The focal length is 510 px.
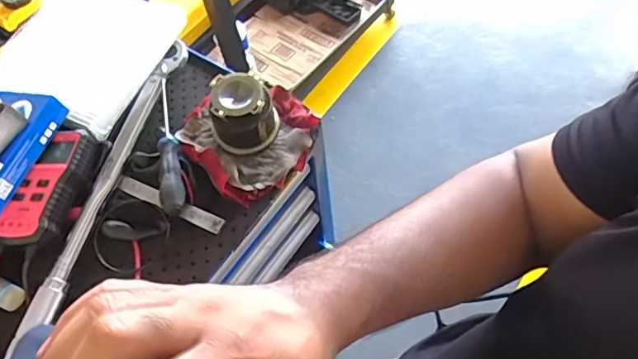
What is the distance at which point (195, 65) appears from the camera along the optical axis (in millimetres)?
709

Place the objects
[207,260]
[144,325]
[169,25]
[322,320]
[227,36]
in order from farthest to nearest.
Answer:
[227,36], [169,25], [207,260], [322,320], [144,325]

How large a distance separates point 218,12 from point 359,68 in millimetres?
842

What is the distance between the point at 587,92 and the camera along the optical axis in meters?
2.062

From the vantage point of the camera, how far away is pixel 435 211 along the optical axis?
37.0cm

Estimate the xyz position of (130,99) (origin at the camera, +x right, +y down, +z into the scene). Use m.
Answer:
(-0.241, -0.102, 0.654)

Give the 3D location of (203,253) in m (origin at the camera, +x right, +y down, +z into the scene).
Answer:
(-0.129, 0.083, 0.573)

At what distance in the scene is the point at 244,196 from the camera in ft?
1.931

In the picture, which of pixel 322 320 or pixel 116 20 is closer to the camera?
pixel 322 320

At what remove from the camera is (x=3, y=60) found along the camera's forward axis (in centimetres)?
73.0

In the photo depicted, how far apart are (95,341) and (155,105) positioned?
516mm

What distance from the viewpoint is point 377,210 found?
1768 millimetres

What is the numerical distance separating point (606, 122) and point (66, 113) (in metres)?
0.566

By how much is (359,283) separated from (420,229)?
0.239 feet

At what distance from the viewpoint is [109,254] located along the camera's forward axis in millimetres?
574

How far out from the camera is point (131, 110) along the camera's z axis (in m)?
0.648

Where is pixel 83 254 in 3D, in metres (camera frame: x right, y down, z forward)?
(-0.256, 0.082, 0.559)

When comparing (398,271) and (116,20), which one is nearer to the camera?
(398,271)

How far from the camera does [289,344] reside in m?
0.243

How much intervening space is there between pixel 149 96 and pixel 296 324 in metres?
0.492

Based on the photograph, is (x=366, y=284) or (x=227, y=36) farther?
(x=227, y=36)

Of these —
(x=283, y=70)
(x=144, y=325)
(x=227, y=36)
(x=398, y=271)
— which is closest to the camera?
(x=144, y=325)

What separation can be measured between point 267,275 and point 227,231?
8.87 inches
